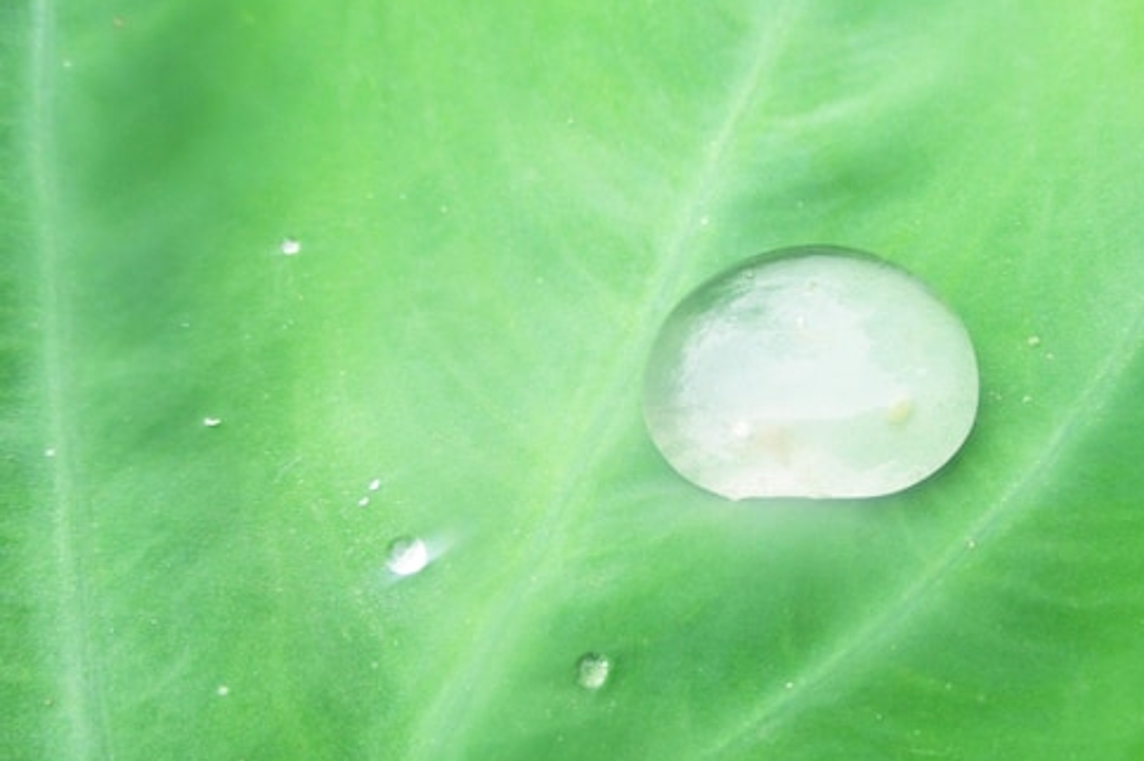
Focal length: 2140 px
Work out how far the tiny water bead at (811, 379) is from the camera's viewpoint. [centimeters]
8.4
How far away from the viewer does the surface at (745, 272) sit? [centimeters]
8.6
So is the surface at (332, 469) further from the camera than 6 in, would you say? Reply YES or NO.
NO
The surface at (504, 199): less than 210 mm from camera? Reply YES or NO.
YES
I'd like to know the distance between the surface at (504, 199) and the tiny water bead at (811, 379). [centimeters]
1.5
